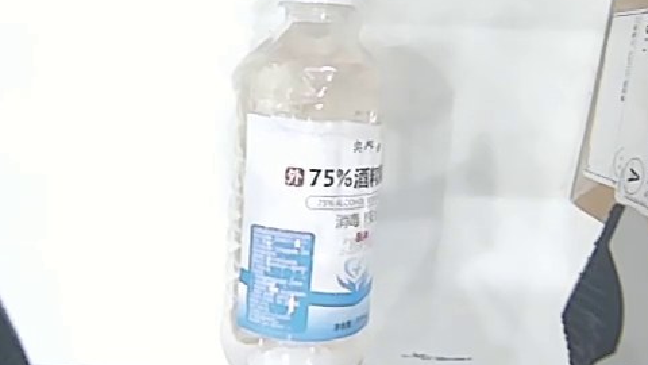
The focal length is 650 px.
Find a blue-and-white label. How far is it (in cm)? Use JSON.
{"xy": [309, 176], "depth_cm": 24.6}
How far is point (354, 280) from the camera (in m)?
0.260
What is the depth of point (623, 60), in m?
0.275
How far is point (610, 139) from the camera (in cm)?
27.7
